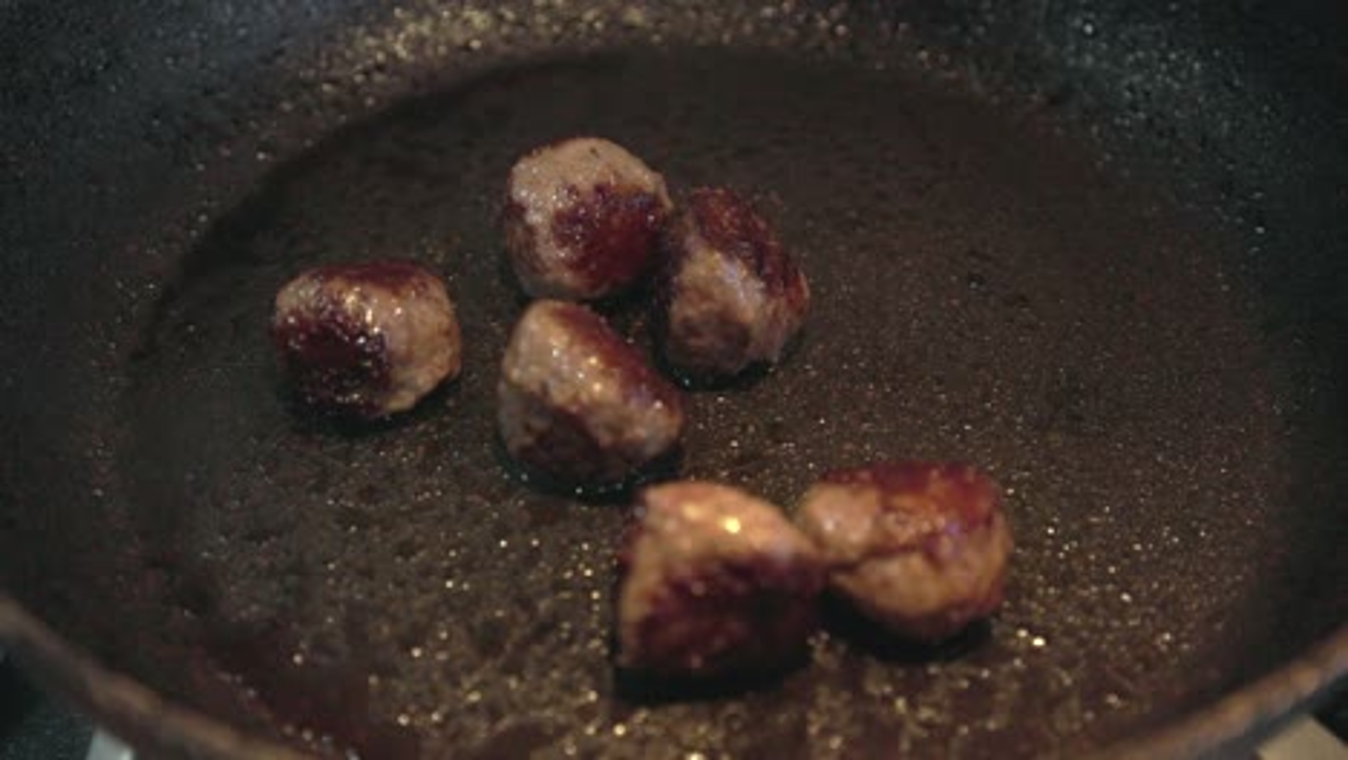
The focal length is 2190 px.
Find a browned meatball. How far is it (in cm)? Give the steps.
Pixel: (911, 542)
Edges: (805, 496), (1003, 582)
Size in the image = sqrt((1003 - 805)^2 + (582 - 496)^2) = 216 px
Physical size: about 3.8 cm
Distance = focal length * physical size / size in the image = 2190 * 3.8 / 216 = 38.5 cm
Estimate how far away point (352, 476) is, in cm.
43.3
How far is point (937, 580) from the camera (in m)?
0.382
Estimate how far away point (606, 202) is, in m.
0.442
